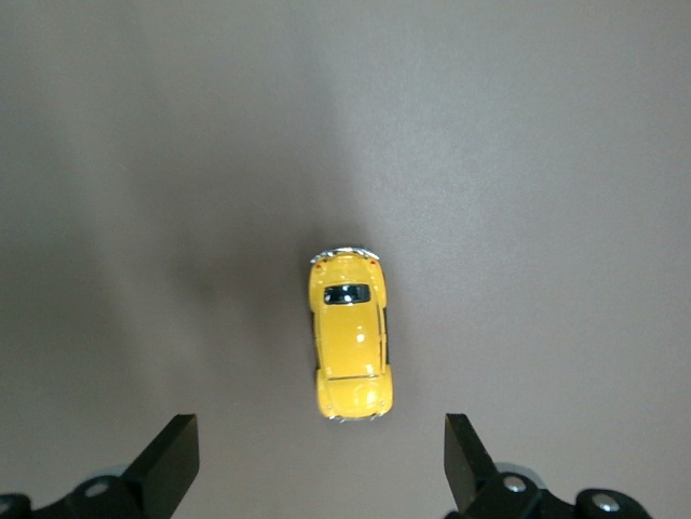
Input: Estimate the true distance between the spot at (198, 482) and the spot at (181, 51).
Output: 28.5 cm
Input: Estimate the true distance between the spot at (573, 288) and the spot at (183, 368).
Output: 26.1 cm
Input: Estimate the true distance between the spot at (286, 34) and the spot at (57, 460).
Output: 32.4 cm
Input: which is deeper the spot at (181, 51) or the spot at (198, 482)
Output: the spot at (198, 482)
